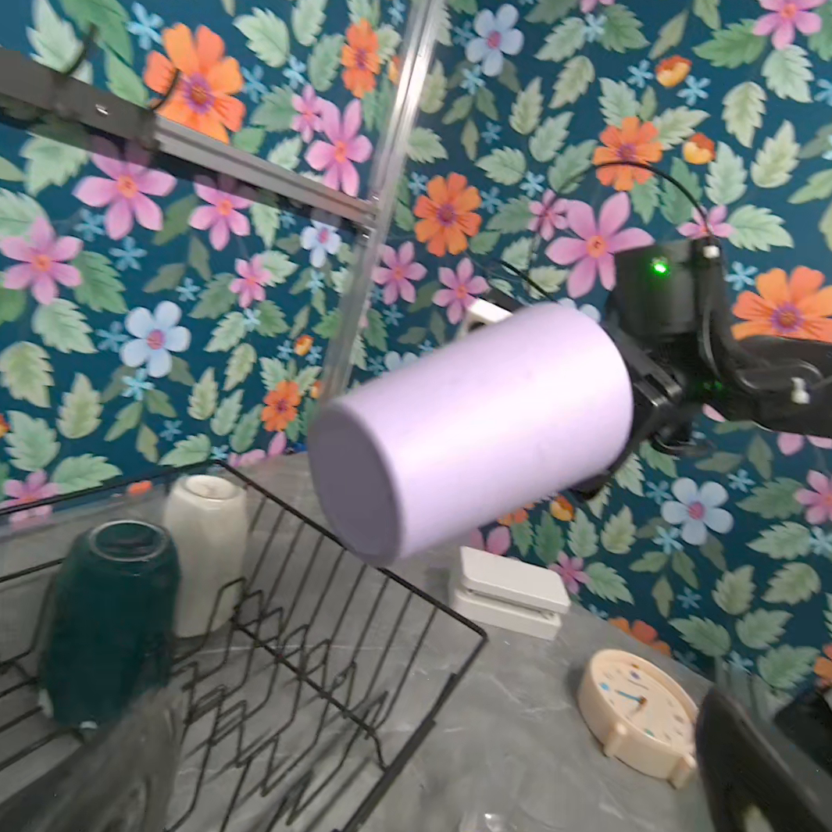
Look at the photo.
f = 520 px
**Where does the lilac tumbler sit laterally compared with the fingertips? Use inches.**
right: 0.7 inches

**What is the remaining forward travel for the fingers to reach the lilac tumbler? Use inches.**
around 4.5 inches

